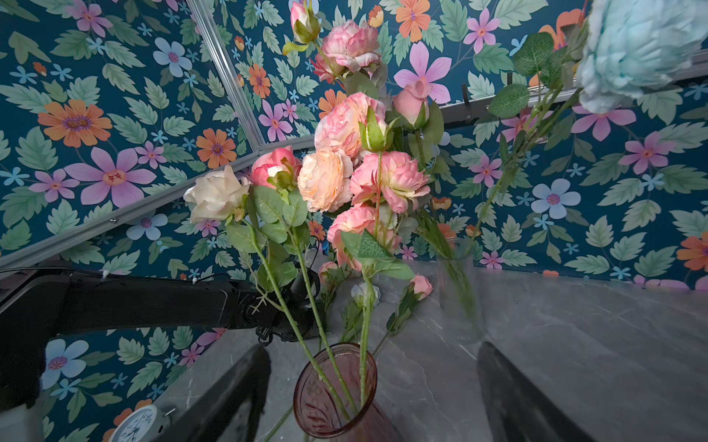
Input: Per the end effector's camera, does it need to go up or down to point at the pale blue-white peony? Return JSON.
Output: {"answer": "up"}
